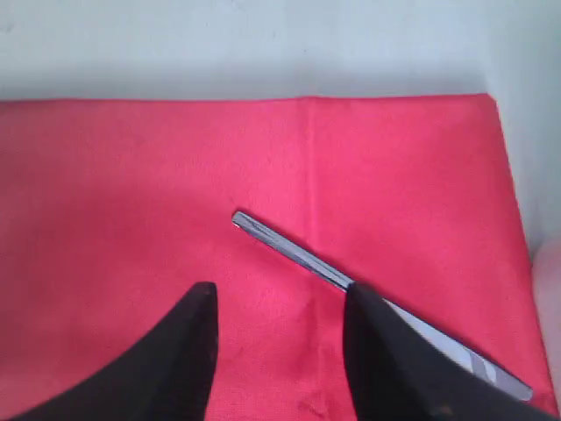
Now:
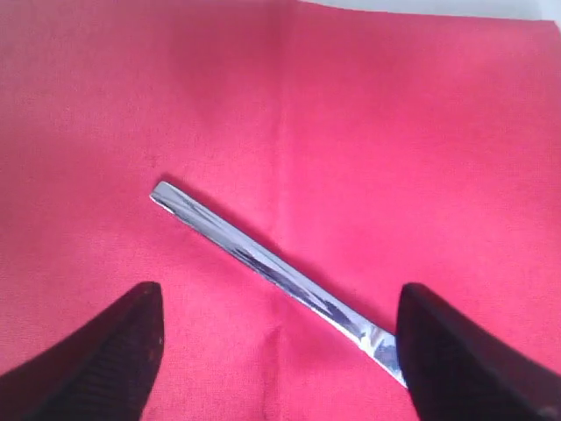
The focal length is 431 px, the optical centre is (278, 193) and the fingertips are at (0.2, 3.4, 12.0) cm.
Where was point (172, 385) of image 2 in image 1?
[252, 333]
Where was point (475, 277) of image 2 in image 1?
[440, 262]
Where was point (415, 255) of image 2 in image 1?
[402, 250]
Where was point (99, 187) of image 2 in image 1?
[199, 218]
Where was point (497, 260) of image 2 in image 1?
[454, 251]
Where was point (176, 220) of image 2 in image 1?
[248, 235]
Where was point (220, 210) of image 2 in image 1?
[274, 227]
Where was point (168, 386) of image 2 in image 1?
[250, 333]
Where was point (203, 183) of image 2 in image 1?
[263, 211]
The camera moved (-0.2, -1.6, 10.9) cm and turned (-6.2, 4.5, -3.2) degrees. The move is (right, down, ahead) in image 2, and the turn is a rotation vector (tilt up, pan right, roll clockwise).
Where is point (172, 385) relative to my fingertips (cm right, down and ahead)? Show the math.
In image 1: (252, 333)
Lens distortion: small
Without the rotation = (252, 333) rotated by (6.2, -4.5, 3.2) degrees = (213, 281)
Shift in y = 281 - 385 = -104 px
Pixels from centre = 281 - 193 = 88 px
Depth = (focal length × move down - pixels from centre × move ahead) / shift = (431 × (-1.6) - 88 × 10.9) / (-104) = (-689.6 - 959.2) / (-104) = -1648.8 / (-104) = 15.9 cm
Right of the camera = (x - centre x) × depth / focal length = (172 - 278) × 15.9 / 431 = -3.9 cm
Down from the camera = (y - centre y) × depth / focal length = (385 - 193) × 15.9 / 431 = 7.1 cm
Offset = (right, down, depth) - fingertips = (-3.9, 7.1, 15.9) - (0.2, 3.4, 12.0) = (-4.1, 3.7, 3.9) cm
If I closed now, would that point be between the fingertips? no
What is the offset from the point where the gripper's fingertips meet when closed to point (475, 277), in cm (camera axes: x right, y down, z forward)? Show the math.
In image 1: (440, 262)
Lens distortion: small
Without the rotation = (440, 262) rotated by (6.2, -4.5, 3.2) degrees = (398, 221)
Shift in x = 398 - 475 = -77 px
Pixels from centre = 398 - 278 = 120 px
Depth = (focal length × move right - pixels from centre × move ahead) / shift = (431 × (-0.2) - 120 × 10.9) / (-77) = (-86.2 - 1308) / (-77) = -1394.2 / (-77) = 18.1 cm
Right of the camera = (x - centre x) × depth / focal length = (475 - 278) × 18.1 / 431 = 8.3 cm
Down from the camera = (y - centre y) × depth / focal length = (277 - 193) × 18.1 / 431 = 3.5 cm
Offset = (right, down, depth) - fingertips = (8.3, 3.5, 18.1) - (0.2, 3.4, 12.0) = (8.1, 0.1, 6.1) cm
If I closed now, would that point be between the fingertips? no
